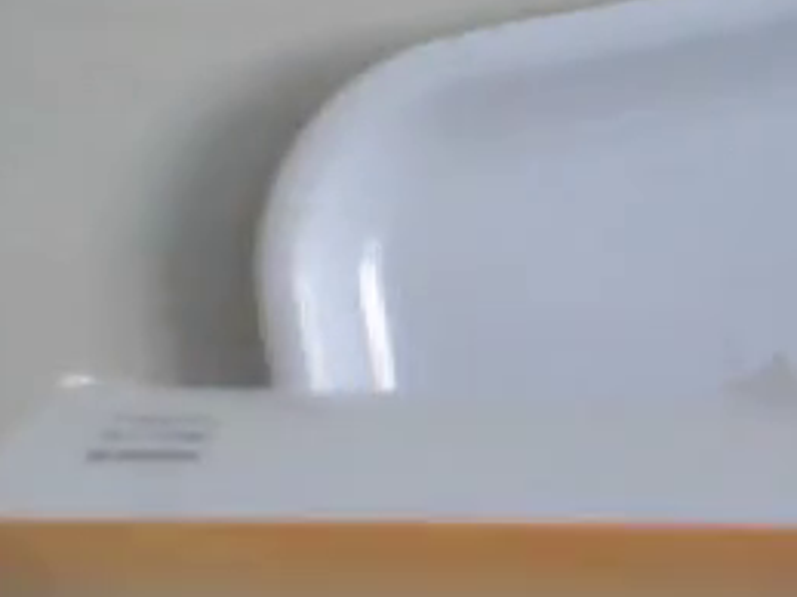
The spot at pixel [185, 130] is zero millimetres above the table.
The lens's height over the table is two hundred fourteen millimetres.
